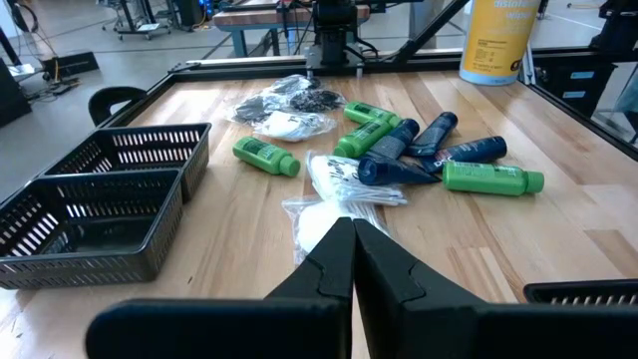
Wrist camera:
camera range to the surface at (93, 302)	27.3 cm.
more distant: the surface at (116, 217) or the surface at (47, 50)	The surface at (47, 50).
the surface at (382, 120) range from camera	47.9 cm.
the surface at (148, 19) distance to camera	531.4 cm.
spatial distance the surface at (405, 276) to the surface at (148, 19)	658.1 cm.
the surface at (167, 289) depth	28.0 cm.
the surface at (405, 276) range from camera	6.6 cm.
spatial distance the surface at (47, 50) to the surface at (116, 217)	559.0 cm.
